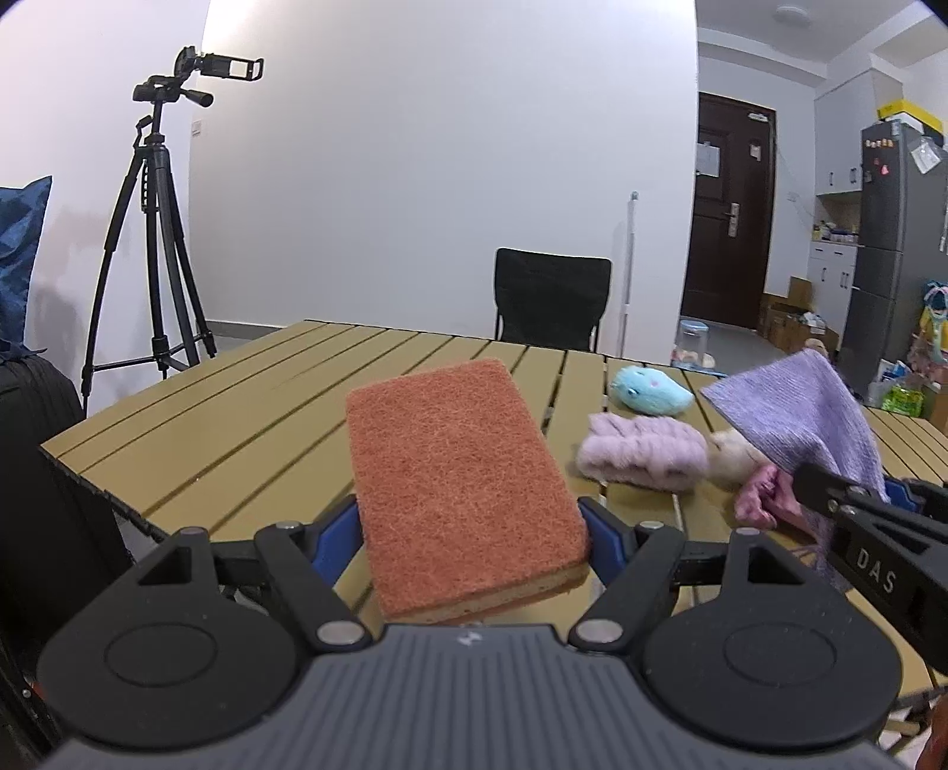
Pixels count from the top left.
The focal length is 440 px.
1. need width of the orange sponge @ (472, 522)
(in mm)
Looks like 66 mm.
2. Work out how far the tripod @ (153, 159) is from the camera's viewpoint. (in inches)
It's roughly 21.9 in from the lens.
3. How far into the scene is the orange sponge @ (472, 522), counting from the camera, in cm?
The orange sponge @ (472, 522) sits about 13.0 cm away.
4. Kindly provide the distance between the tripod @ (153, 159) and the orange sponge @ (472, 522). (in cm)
approx 85.8 cm
